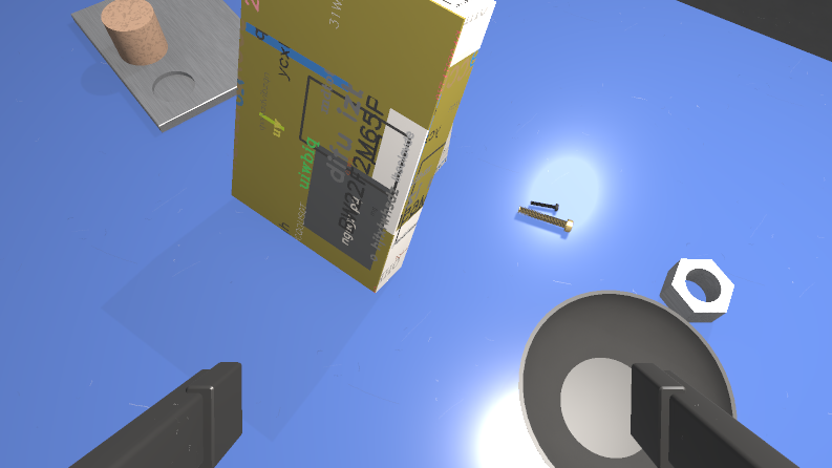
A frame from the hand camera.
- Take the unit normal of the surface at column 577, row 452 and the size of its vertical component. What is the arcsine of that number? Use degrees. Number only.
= 55
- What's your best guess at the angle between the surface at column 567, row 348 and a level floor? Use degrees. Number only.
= 37
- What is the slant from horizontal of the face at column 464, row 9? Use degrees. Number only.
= 19
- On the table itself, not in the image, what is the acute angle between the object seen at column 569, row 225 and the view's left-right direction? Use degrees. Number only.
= 20
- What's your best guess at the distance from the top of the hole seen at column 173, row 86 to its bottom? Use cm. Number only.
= 0.4
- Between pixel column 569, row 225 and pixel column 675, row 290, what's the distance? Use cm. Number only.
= 8.3
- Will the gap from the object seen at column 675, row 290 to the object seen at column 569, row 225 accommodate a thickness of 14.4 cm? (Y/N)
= N
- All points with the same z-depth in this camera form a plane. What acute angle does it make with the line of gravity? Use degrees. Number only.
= 62
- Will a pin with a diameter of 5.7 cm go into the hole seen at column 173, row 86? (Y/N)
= N
